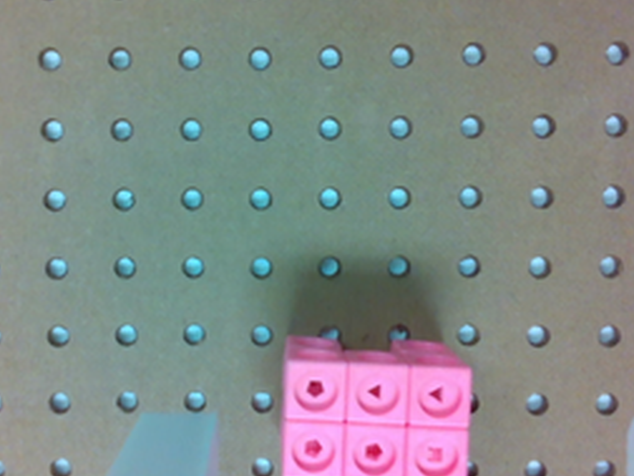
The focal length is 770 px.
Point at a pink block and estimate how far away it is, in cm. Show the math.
Location: (376, 447)
Edge pixels: (347, 453), (404, 456)
Apparent size = sqrt((404 - 347)**2 + (456 - 453)**2) = 57 px
Real size ~ 1.8 cm
Depth = focal length * real size / apparent size = 770 * 1.8 / 57 = 24.3 cm
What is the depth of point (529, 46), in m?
0.275
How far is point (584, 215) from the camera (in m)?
0.279
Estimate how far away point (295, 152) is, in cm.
28.0
